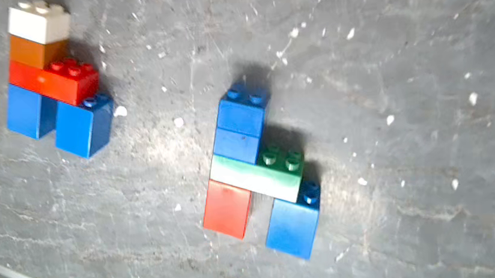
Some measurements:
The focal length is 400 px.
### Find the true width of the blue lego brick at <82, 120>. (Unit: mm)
Probably around 41mm.

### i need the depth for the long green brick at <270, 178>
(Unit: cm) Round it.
Approximately 28cm.

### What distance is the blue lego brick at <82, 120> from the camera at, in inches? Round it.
12in, roughly.

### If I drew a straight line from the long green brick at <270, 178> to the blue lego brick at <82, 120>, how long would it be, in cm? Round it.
It comes to 15cm.

